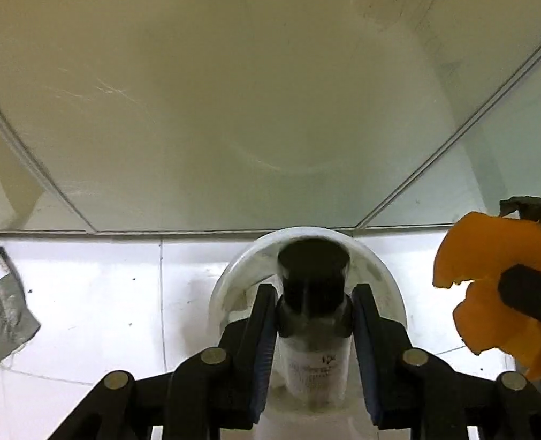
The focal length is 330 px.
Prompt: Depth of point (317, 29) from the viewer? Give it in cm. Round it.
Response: Depth: 13 cm.

